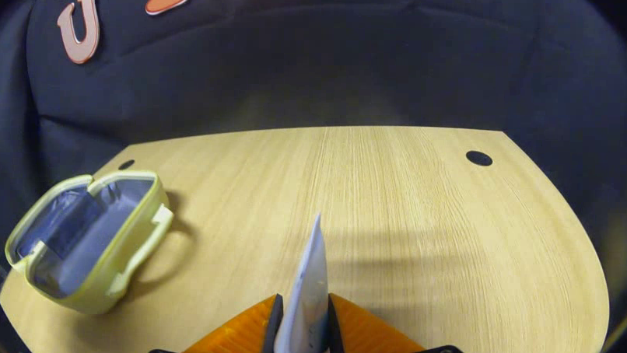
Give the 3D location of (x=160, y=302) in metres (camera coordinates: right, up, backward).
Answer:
(-0.187, -0.175, -0.228)

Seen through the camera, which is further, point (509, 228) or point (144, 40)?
point (144, 40)

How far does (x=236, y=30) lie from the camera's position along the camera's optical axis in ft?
1.31

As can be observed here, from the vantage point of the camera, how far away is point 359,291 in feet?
0.77

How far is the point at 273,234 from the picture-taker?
0.32 meters

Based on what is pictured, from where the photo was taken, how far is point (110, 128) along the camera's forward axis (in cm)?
61.0

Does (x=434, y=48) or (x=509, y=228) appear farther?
(x=434, y=48)

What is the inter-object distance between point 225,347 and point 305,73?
0.51 m

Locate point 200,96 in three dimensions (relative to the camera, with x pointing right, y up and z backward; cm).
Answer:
(-26.7, 22.2, -52.9)

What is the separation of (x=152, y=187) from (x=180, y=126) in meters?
0.35

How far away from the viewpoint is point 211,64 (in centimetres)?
46.0

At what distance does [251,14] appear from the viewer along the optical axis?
37.1 cm

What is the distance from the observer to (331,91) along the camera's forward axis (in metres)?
0.50

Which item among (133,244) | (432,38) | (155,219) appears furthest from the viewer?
(432,38)

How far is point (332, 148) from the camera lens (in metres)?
0.49

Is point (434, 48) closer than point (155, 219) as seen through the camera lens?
No

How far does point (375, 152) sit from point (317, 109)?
17.8 centimetres

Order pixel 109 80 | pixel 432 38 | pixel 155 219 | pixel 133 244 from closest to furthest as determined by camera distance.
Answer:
1. pixel 133 244
2. pixel 155 219
3. pixel 432 38
4. pixel 109 80

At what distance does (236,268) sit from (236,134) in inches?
17.15

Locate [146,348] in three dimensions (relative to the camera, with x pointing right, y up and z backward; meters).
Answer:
(-0.187, -0.221, -0.168)

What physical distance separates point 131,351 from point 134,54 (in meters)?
0.67

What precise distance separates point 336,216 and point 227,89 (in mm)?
406

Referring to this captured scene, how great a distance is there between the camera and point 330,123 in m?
0.56
